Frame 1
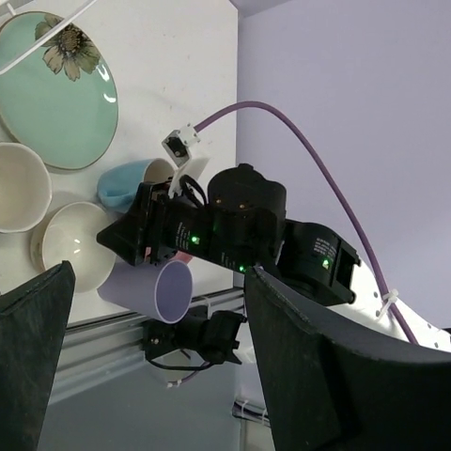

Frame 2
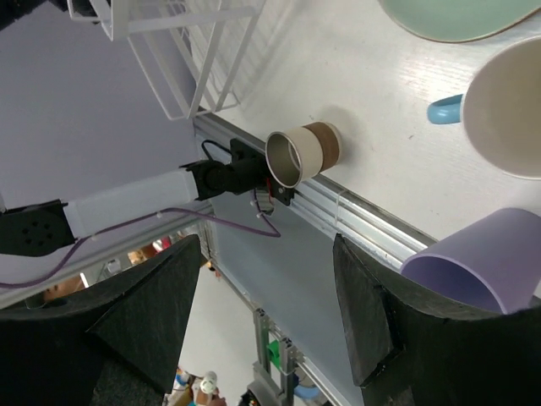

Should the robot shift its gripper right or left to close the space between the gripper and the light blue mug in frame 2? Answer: Right.
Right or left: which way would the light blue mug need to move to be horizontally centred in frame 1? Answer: Right.
